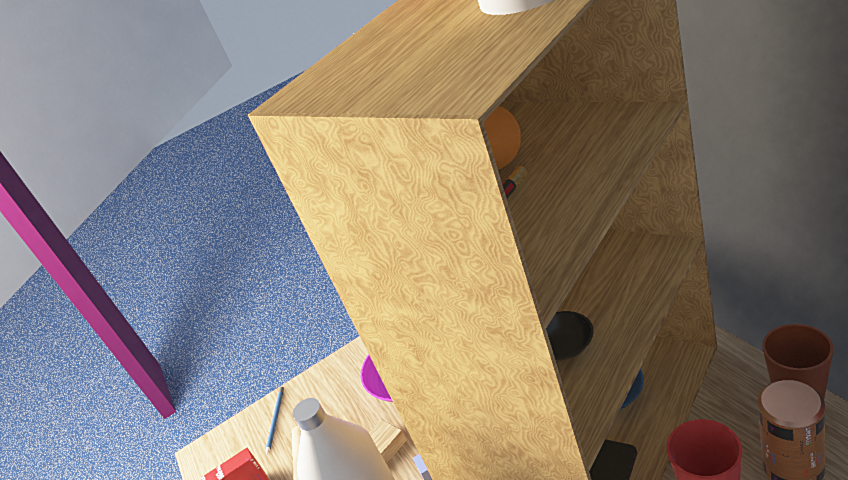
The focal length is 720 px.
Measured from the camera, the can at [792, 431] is 30.1 inches away.
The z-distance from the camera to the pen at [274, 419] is 46.6 inches.
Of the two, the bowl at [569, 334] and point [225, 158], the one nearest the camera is the bowl at [569, 334].
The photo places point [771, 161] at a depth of 44.1 inches.
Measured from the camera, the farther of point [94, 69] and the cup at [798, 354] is point [94, 69].
